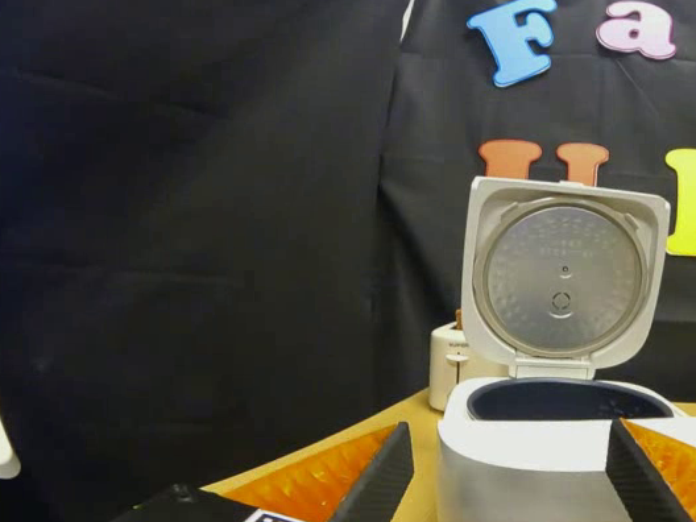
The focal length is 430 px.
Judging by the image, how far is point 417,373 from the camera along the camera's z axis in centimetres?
101.3

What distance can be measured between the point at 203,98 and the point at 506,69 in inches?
29.32

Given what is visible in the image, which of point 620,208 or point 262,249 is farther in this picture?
point 262,249

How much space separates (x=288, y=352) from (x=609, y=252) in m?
0.717

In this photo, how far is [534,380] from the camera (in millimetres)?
406

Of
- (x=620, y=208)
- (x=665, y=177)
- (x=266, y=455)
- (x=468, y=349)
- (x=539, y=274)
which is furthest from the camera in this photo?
(x=266, y=455)

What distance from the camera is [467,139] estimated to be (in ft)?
3.191

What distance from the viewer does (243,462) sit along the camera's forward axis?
83.3cm

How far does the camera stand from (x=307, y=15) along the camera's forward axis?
83.6 centimetres

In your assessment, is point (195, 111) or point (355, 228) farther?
point (355, 228)

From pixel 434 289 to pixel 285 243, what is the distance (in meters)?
0.371

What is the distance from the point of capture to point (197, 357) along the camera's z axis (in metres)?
0.792

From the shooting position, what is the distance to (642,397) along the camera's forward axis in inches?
12.44

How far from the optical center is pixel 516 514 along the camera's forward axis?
16.2cm

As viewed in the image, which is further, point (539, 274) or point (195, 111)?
point (195, 111)

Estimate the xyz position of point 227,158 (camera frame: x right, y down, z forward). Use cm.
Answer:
(-25.5, -21.7, 80.3)

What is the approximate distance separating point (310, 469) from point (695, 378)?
3.004 ft

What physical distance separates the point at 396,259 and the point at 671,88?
0.839m

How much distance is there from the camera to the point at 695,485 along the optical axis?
0.067 metres

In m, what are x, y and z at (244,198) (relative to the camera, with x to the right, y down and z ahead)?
(-0.218, -0.136, 0.838)

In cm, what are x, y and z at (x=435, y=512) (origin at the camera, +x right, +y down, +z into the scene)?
(5.7, 28.5, 35.1)

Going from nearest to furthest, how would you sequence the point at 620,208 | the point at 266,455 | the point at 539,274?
the point at 620,208
the point at 539,274
the point at 266,455

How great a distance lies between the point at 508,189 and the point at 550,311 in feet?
0.522
